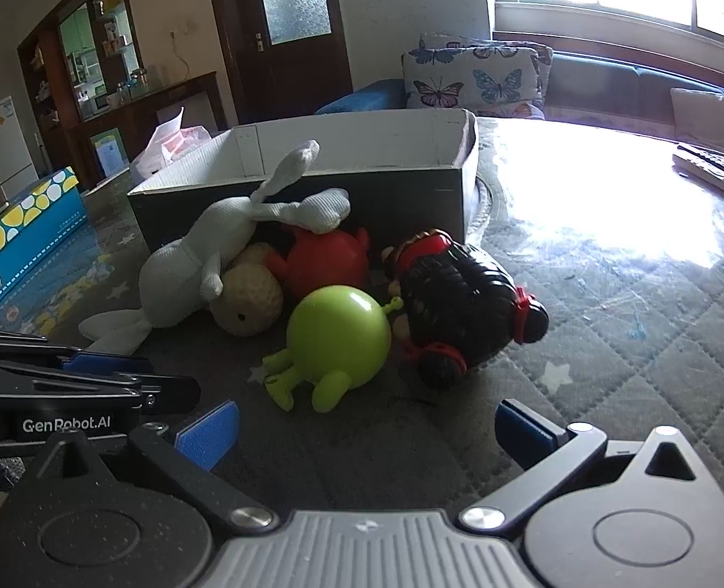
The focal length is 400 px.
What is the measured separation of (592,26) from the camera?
1.534 metres

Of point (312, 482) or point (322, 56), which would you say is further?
point (322, 56)

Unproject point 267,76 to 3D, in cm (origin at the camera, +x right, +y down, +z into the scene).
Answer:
(-67.1, -153.0, 242.7)

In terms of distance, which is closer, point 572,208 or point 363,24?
point 572,208

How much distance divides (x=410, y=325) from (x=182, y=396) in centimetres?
10.9

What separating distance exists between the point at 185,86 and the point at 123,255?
8.728 feet

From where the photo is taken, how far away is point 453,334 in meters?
0.157

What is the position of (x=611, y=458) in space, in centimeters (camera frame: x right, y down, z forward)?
(5.8, 3.8, 7.2)

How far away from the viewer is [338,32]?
1.869 meters

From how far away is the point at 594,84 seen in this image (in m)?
1.296

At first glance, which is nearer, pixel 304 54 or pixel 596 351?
pixel 596 351

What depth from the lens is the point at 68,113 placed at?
2608 mm

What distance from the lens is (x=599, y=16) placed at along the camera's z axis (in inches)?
58.25

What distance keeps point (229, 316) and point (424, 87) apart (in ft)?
5.376

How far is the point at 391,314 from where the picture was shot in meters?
0.180

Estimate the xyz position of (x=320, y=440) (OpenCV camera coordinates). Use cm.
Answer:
(-1.8, 6.4, 16.4)

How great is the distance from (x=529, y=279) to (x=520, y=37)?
211.0 cm

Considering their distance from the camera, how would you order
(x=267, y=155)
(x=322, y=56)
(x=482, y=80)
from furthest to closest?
(x=322, y=56) > (x=482, y=80) > (x=267, y=155)

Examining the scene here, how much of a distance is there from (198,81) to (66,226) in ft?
8.338

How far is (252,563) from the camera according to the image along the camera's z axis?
43mm

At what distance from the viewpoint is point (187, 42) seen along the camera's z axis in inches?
91.95

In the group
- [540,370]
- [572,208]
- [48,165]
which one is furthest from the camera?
[48,165]

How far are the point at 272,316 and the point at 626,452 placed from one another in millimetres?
174
